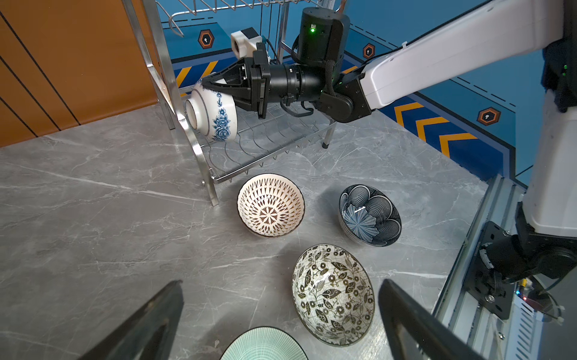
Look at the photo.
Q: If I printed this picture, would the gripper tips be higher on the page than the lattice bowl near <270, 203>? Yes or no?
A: No
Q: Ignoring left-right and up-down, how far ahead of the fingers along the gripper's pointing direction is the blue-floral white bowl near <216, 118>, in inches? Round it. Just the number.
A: 11
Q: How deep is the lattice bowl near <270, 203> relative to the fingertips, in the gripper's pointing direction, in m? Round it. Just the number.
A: 0.26
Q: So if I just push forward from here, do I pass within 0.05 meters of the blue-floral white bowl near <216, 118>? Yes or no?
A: No
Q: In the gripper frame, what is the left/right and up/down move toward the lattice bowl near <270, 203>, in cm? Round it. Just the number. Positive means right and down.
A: (-2, 13)
